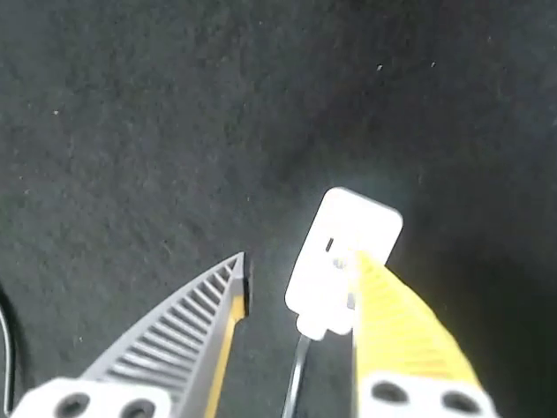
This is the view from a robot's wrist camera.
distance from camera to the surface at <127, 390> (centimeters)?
7.3 centimeters
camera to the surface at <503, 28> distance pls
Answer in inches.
6.4 inches
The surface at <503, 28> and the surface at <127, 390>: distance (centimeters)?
18.0 centimeters
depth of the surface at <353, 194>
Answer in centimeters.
17.0 centimeters
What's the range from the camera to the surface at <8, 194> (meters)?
0.210 meters
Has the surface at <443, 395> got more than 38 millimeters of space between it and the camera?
yes
